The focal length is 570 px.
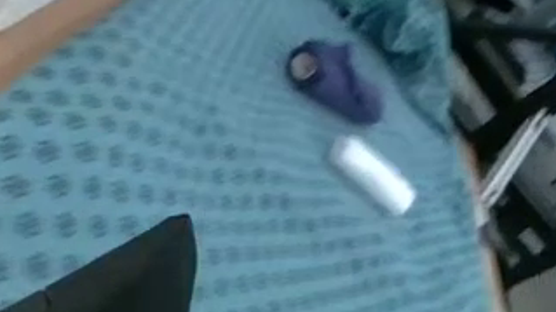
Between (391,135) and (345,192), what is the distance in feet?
0.51

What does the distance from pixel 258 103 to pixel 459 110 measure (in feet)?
1.60

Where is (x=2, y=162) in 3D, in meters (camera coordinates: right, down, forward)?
(-0.098, 0.002, 0.209)

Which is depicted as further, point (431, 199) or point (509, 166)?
point (509, 166)

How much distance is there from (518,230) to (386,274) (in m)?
0.54

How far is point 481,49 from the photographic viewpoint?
998 millimetres

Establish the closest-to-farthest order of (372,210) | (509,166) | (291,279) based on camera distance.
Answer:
(291,279)
(372,210)
(509,166)

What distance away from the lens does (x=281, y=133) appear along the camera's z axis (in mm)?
391

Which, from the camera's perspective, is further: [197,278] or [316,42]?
[316,42]

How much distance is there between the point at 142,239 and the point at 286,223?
0.788ft

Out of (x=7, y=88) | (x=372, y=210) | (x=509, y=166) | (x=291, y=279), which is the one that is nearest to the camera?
(x=7, y=88)

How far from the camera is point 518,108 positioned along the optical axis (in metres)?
0.75

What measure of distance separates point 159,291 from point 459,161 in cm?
56.6

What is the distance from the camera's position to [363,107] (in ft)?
1.58

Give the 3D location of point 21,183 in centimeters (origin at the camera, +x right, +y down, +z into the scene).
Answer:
(-9.2, 1.0, 21.2)

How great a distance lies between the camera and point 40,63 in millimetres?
249

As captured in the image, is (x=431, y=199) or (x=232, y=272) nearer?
(x=232, y=272)

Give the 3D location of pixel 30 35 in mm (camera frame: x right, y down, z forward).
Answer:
(-117, -57, 274)

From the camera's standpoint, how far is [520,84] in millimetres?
990

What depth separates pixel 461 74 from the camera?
103.2 cm

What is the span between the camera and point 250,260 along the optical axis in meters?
0.29

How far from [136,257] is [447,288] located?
1.249 ft

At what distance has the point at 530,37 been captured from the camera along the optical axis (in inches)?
27.21
